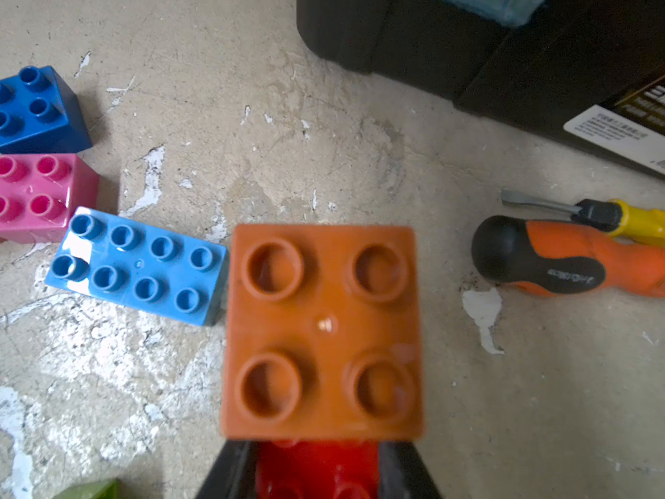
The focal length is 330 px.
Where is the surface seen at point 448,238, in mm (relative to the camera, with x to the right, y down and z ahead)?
(60, -6, 175)

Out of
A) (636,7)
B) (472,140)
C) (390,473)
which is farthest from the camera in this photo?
(472,140)

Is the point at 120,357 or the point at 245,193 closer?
the point at 120,357

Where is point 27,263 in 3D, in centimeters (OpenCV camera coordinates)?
(-13.6, 0.6, 13.7)

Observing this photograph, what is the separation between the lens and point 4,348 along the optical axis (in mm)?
129

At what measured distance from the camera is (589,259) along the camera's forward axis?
0.483ft

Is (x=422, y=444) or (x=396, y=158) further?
(x=396, y=158)

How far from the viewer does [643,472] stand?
0.542ft

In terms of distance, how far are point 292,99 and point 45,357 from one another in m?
0.16

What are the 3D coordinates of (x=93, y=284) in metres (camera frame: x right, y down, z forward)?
(-0.090, 0.012, 0.118)

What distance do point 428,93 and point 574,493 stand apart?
7.73 inches

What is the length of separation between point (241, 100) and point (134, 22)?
0.247 feet

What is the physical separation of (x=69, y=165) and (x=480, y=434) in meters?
0.21

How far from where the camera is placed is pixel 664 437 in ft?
0.56

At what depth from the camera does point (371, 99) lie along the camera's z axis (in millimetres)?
186

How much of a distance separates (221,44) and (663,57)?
0.20 metres

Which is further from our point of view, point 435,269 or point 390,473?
point 435,269

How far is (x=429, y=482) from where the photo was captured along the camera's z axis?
2.73 inches

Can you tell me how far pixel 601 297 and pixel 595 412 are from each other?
5.3 centimetres

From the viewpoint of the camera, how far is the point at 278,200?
163 mm

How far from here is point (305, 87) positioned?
0.18 meters

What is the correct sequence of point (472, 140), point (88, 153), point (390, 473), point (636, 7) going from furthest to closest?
1. point (472, 140)
2. point (88, 153)
3. point (636, 7)
4. point (390, 473)

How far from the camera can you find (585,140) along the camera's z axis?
7.37 inches
